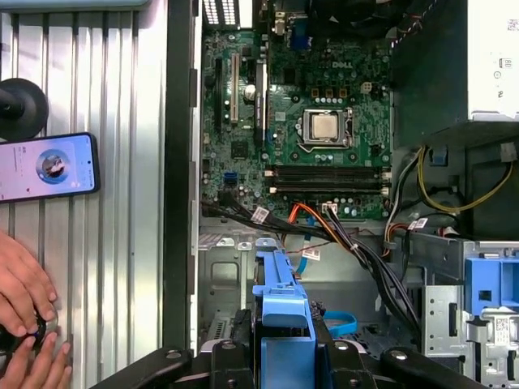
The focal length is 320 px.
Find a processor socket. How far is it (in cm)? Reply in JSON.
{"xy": [325, 127], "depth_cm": 41.0}
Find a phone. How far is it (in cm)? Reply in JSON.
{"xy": [53, 166], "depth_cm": 41.1}
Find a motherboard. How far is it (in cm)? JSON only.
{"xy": [296, 121], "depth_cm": 41.4}
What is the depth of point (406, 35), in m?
0.390
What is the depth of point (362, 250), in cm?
36.1
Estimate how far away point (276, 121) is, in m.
0.414
